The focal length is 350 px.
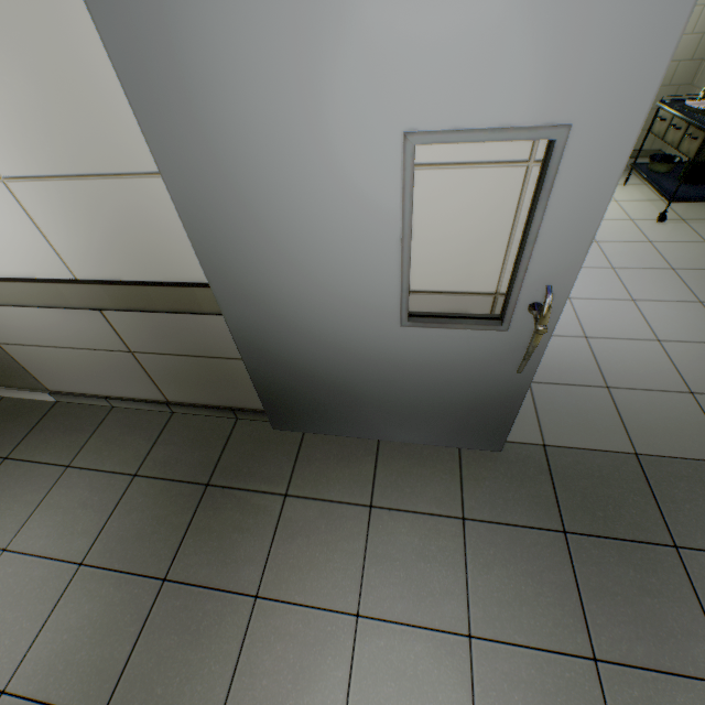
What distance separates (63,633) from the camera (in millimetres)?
1679

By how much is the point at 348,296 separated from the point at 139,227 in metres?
0.93

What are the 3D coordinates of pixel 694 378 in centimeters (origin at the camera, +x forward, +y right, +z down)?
(240, 233, 18)

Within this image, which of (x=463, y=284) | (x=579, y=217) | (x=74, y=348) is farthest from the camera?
(x=74, y=348)

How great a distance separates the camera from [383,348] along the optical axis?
166 centimetres

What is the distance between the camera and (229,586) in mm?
1761

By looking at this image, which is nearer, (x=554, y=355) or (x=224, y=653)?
(x=224, y=653)

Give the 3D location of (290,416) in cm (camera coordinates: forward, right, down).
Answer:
(223, -39, 41)

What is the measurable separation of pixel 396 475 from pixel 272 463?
2.53 feet

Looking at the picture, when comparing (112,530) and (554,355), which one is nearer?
(112,530)

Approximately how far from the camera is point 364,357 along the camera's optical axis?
1.73 m

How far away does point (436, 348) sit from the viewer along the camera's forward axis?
1609 mm

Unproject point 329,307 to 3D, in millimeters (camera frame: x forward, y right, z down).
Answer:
(1537, -98, -195)

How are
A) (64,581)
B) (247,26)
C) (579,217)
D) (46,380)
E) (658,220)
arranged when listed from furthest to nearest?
(658,220) → (46,380) → (64,581) → (579,217) → (247,26)

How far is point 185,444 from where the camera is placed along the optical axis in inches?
93.0

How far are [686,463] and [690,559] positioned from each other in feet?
1.83

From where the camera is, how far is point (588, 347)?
2.67 metres

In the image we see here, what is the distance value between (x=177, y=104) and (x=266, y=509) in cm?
190

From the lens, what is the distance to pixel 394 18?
2.80 feet

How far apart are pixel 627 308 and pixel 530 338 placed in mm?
2141

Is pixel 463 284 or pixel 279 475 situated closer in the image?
pixel 463 284

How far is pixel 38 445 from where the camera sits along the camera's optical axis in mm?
2453

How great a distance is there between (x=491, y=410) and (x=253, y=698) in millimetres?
1663
